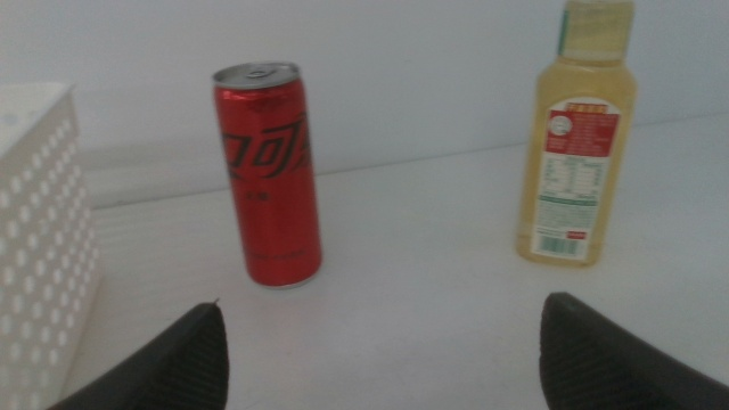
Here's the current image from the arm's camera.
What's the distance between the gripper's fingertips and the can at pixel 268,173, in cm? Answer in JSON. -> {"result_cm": 21.9}
